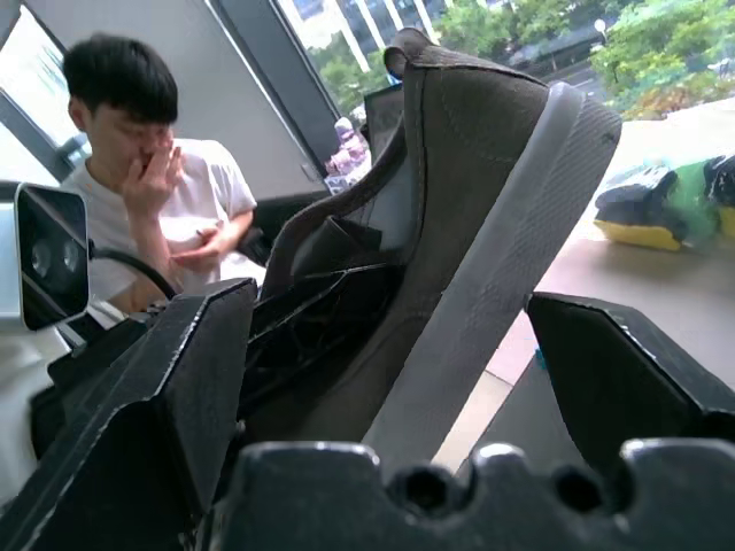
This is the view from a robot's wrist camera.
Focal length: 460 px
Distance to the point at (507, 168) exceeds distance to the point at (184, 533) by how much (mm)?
Roughly 38 millimetres.

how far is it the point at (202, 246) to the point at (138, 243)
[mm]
Roughly 128 millimetres.

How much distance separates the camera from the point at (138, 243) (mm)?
Roughly 811 millimetres.

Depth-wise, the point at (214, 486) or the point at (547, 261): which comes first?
The point at (214, 486).

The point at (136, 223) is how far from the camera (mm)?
Roughly 796 millimetres.

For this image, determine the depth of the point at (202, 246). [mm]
Roughly 910 millimetres.

